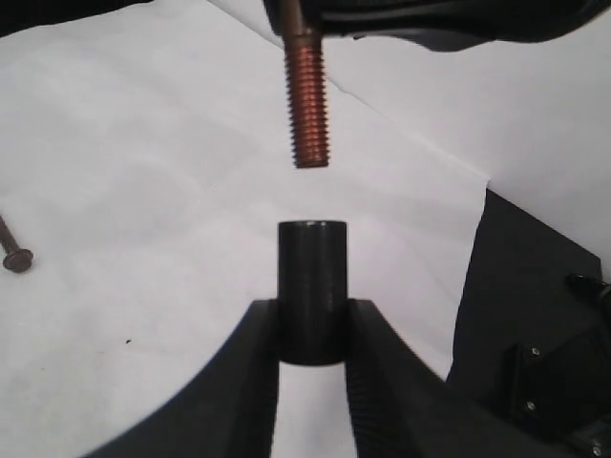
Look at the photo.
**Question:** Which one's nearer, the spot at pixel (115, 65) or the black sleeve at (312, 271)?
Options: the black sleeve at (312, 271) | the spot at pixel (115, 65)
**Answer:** the black sleeve at (312, 271)

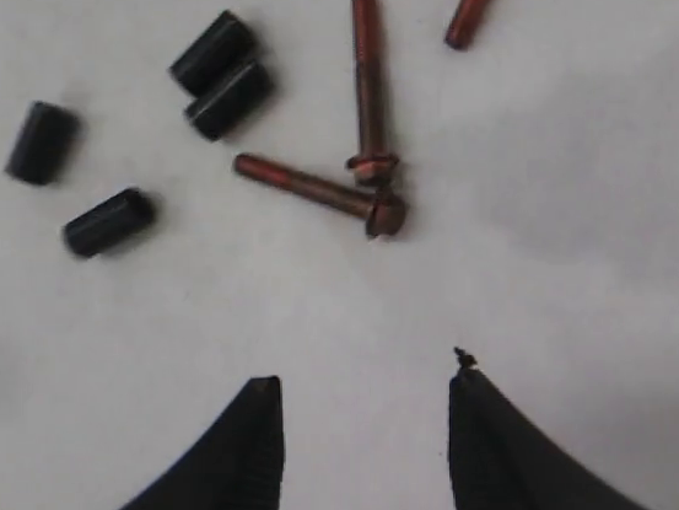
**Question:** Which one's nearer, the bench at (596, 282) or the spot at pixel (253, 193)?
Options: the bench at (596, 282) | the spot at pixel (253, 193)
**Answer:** the bench at (596, 282)

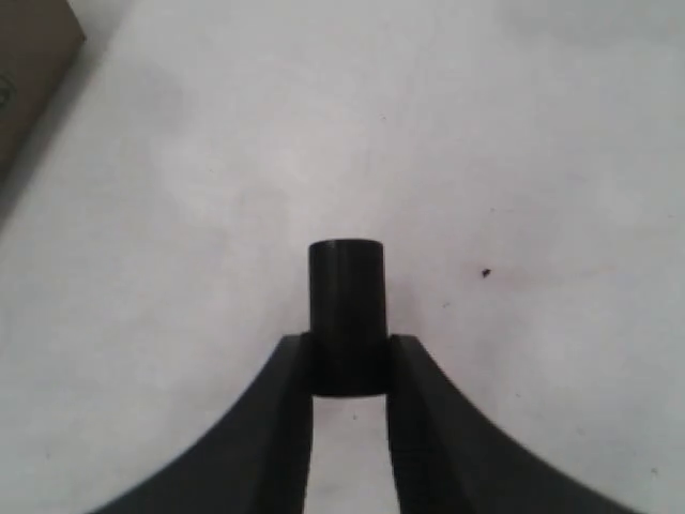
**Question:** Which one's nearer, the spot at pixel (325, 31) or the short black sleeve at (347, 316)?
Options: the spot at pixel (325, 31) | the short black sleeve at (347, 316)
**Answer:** the short black sleeve at (347, 316)

